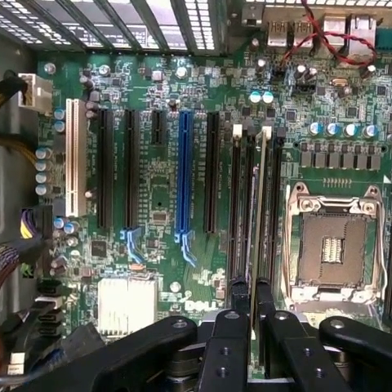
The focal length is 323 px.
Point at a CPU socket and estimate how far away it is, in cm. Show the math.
Pixel: (335, 245)
Opposite edges: (333, 300), (335, 196)
Span in the image = sqrt((335 - 333)^2 + (300 - 196)^2) = 104 px
Physical span ≈ 8.0 cm
Depth = focal length * physical span / span in the image = 323 * 8.0 / 104 = 24.8 cm
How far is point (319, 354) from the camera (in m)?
0.08
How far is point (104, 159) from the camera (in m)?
0.24
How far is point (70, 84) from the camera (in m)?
0.24
